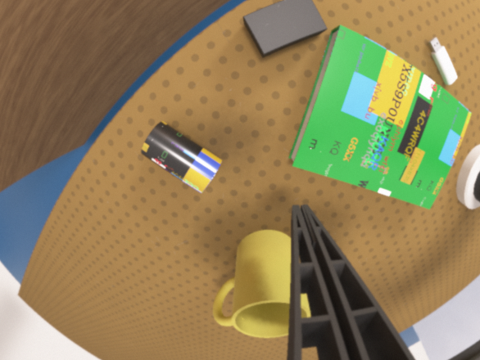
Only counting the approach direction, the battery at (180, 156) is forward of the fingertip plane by 33 mm.
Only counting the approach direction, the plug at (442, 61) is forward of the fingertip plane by 57 mm.
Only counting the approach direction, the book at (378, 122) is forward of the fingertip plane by 44 mm.
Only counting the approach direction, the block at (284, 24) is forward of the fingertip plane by 44 mm.
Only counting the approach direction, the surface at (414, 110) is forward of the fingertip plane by 44 mm.
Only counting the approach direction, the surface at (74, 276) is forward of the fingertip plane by 61 mm.
